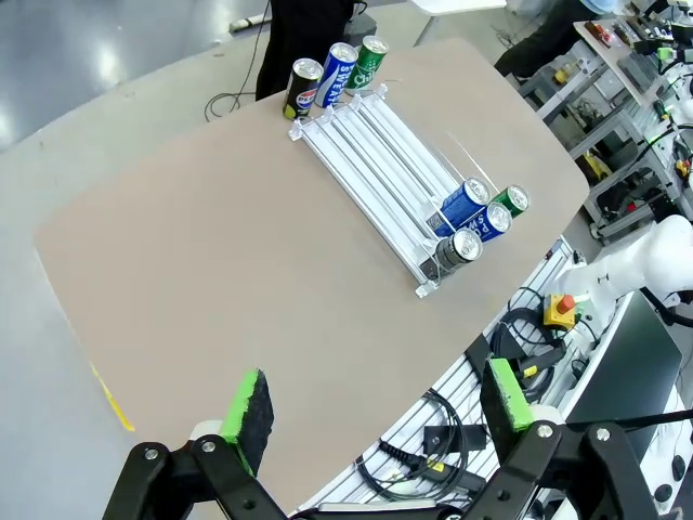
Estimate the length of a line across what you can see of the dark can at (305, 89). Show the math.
Real size ≈ 4.9 cm
Edge pixels: (288, 85), (316, 93)
Apparent size = sqrt((316 - 288)^2 + (93 - 85)^2) = 29 px
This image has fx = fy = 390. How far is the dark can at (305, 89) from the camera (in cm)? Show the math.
Depth = focal length * real size / apparent size = 390 * 4.9 / 29 = 65.9 cm
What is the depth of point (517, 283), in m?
0.747
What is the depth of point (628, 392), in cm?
84.9
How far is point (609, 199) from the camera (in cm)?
215.6
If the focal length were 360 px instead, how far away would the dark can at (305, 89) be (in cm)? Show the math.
Depth = focal length * real size / apparent size = 360 * 4.9 / 29 = 60.8 cm
